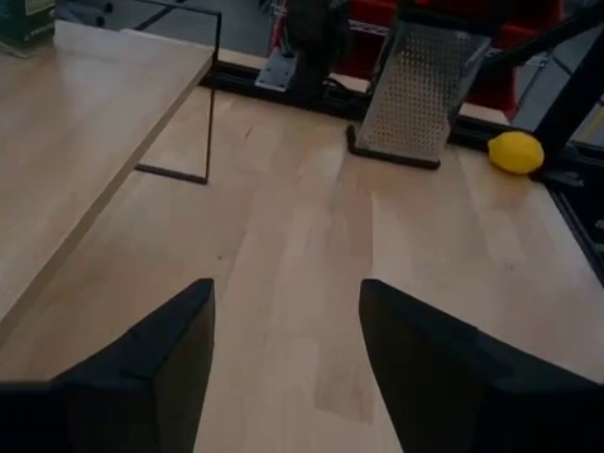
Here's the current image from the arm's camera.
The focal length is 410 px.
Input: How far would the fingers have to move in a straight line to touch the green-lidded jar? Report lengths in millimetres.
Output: 293
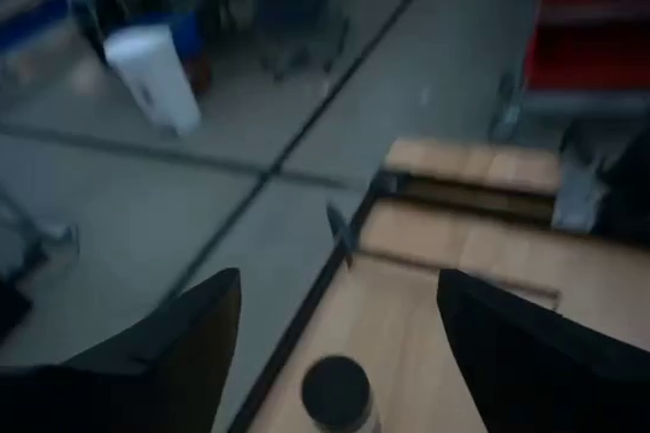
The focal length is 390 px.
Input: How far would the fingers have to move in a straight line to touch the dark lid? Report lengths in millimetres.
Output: 159
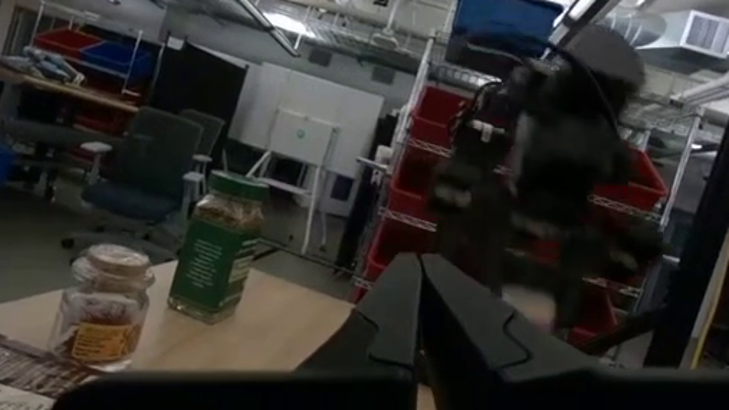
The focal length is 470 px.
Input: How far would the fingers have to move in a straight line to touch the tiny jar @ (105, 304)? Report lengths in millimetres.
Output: 202
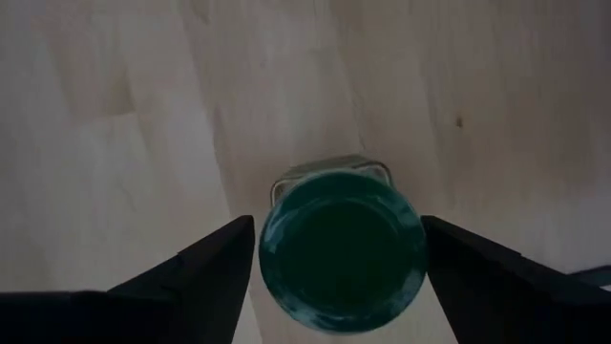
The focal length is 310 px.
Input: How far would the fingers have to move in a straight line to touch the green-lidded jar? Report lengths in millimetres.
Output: 28
